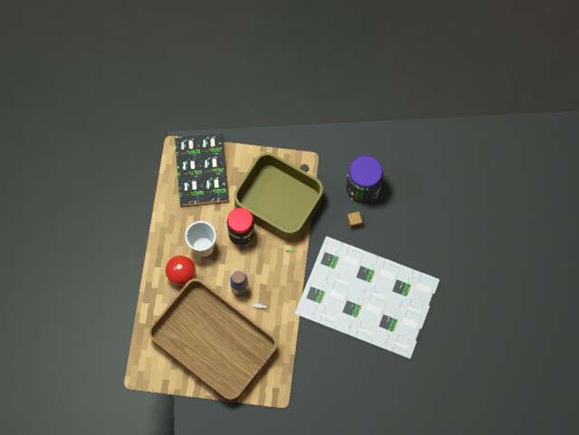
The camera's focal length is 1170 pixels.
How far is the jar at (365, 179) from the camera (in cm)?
275.3
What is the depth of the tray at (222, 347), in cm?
286.8
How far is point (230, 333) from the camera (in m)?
2.813
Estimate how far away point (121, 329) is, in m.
3.540
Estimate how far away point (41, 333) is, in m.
3.535
